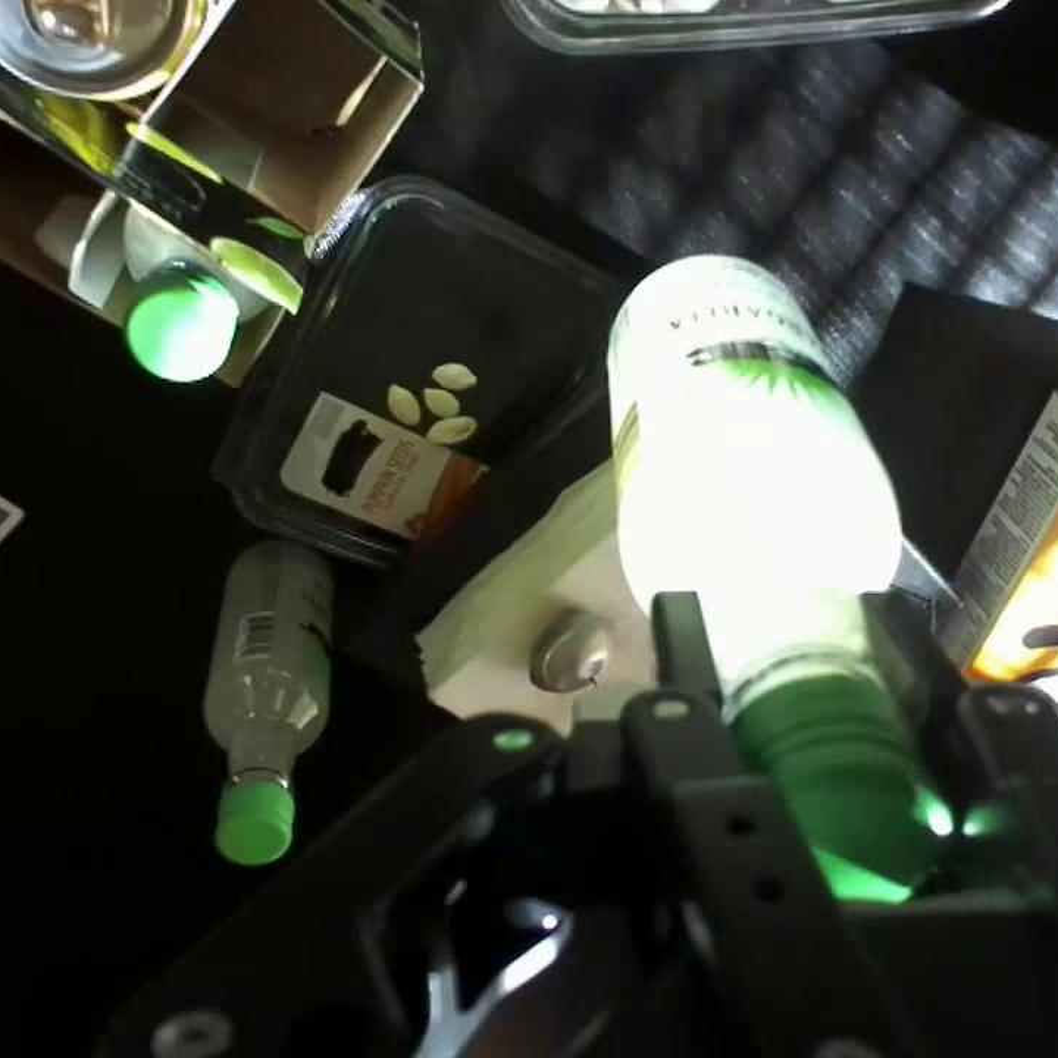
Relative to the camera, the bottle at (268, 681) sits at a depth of 17.2 inches.
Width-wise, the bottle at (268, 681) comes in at 1.9 inches.
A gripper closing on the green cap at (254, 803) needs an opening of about 1.0 inches.
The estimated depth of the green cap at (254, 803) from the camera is 15.2 inches.
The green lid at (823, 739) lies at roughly 5.1 inches from the camera.
